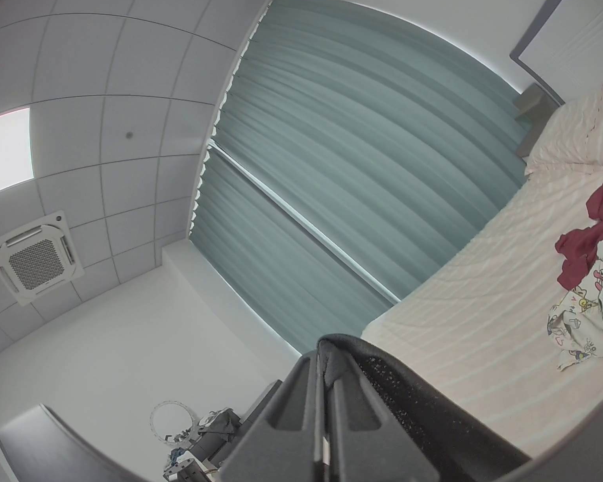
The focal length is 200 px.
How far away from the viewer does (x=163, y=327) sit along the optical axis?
2.240 m

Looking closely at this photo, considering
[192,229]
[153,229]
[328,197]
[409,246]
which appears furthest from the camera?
[192,229]

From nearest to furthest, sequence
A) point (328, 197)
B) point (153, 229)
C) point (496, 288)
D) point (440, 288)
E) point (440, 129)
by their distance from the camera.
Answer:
1. point (496, 288)
2. point (440, 288)
3. point (440, 129)
4. point (328, 197)
5. point (153, 229)

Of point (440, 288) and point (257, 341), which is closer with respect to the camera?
point (440, 288)

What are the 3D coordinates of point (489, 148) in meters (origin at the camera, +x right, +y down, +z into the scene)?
(1.198, -0.616, 0.930)

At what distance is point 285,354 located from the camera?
2402 mm

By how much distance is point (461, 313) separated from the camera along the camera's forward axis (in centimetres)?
60.8

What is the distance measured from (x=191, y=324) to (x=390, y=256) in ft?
8.379

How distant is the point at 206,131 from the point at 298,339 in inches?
107.58

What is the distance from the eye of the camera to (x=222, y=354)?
7.585ft

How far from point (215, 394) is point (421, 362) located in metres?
2.380

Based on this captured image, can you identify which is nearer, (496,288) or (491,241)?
(496,288)

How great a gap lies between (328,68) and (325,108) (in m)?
0.336

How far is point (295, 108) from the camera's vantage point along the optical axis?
1549mm

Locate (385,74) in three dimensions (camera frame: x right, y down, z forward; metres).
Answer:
(0.563, -1.183, 1.123)

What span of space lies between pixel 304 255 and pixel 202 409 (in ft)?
6.892

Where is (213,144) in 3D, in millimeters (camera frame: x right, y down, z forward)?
(-1044, -1126, 2174)

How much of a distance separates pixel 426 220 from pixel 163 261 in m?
3.425

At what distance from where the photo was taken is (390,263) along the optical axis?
1.532 metres

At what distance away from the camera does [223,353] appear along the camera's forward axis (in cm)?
232.3

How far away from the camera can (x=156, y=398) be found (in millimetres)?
1632

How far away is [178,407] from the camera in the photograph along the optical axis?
5.467ft
